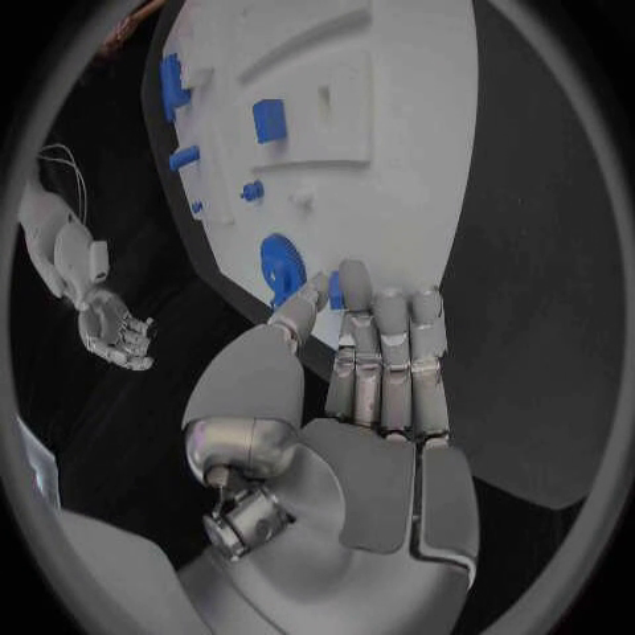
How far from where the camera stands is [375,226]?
0.11 metres

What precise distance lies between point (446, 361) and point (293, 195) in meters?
0.17

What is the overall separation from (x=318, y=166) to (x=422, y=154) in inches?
2.70

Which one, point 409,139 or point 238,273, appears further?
point 238,273

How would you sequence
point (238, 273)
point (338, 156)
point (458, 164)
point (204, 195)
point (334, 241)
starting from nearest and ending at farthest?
point (458, 164), point (338, 156), point (334, 241), point (204, 195), point (238, 273)

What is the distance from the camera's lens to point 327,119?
0.08 meters

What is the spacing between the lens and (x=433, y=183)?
0.07 metres

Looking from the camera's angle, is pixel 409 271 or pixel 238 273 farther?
pixel 238 273

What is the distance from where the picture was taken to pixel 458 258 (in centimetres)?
8.9

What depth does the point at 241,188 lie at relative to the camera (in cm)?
16.8

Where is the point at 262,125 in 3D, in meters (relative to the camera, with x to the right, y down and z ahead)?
(-0.036, -0.095, 0.083)

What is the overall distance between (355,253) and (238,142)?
143mm

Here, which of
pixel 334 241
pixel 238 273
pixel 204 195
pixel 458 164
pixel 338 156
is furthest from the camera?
pixel 238 273

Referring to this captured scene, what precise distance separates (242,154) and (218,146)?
5.3 cm

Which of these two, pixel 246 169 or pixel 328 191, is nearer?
pixel 328 191

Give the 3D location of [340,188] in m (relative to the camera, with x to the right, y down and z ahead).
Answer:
(0.014, -0.070, 0.109)

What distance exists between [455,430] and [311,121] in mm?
277

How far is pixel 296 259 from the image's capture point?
164mm

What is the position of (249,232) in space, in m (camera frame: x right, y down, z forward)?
(-0.089, -0.086, 0.206)

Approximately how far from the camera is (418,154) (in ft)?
0.23

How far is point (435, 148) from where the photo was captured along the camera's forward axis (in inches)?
2.50

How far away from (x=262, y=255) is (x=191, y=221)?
1.144ft

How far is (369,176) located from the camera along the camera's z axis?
0.09m
